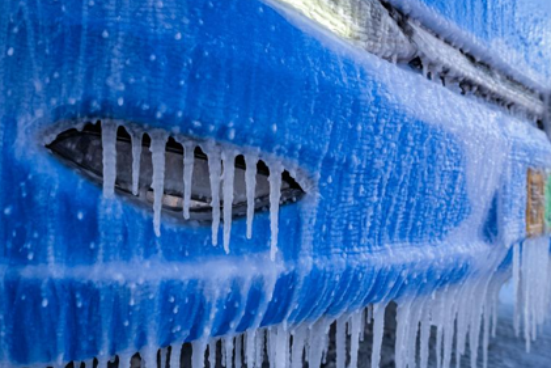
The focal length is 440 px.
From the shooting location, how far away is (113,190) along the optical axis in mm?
634

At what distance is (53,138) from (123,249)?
188mm

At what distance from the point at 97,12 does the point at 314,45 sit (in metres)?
0.37

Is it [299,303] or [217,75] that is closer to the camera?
[217,75]

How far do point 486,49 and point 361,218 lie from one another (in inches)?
29.4

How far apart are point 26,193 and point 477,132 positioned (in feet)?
3.56

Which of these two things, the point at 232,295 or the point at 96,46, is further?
the point at 232,295

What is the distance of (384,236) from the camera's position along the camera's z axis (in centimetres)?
98

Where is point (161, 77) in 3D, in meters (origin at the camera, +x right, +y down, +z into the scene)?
(-0.17, -0.16, 0.63)

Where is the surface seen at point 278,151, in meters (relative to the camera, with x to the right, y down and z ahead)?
(0.00, -0.06, 0.75)

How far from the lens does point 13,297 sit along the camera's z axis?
581 mm

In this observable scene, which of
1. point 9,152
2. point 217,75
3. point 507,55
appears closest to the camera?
point 9,152

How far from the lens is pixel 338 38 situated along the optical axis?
33.5 inches

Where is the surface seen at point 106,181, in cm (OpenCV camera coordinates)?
(-25, 0, 63)

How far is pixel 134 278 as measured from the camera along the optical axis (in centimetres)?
64

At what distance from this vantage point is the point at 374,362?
3.84 feet

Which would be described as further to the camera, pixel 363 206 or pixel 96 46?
pixel 363 206

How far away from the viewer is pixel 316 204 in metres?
0.83

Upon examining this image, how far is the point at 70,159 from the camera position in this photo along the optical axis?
63cm

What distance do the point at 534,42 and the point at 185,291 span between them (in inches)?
60.1

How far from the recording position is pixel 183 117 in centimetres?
66

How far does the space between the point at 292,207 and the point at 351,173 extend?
147mm

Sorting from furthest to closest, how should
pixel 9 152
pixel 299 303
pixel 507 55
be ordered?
1. pixel 507 55
2. pixel 299 303
3. pixel 9 152
